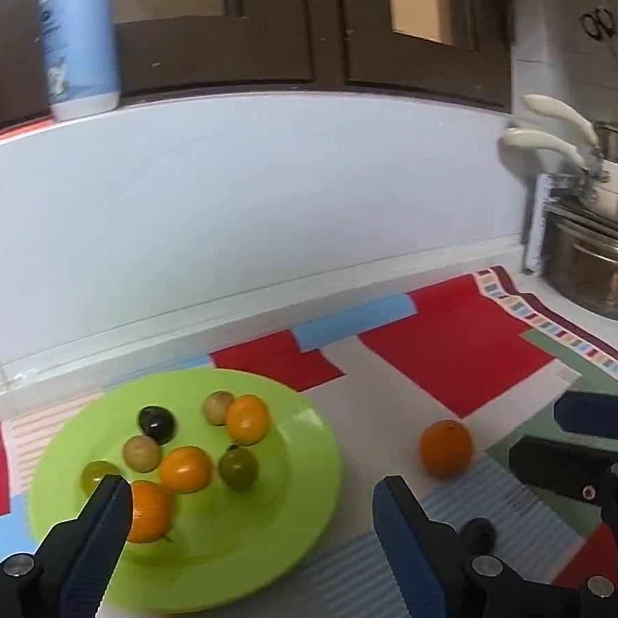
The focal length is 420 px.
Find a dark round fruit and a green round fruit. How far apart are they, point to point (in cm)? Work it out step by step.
Dark round fruit: at (155, 422), depth ~ 30.8 cm
Green round fruit: at (236, 465), depth ~ 26.7 cm
Difference across the image ~ 6.6 cm
Depth difference = 30.8 - 26.7 = 4.1 cm
Total distance = sqrt(difference across the image**2 + depth difference**2) = sqrt(6.6**2 + 4.1**2) = 7.8 cm
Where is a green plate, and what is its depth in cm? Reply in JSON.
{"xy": [232, 543], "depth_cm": 24.2}
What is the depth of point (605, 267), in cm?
41.2
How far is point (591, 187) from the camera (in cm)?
41.2
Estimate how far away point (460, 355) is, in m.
0.393
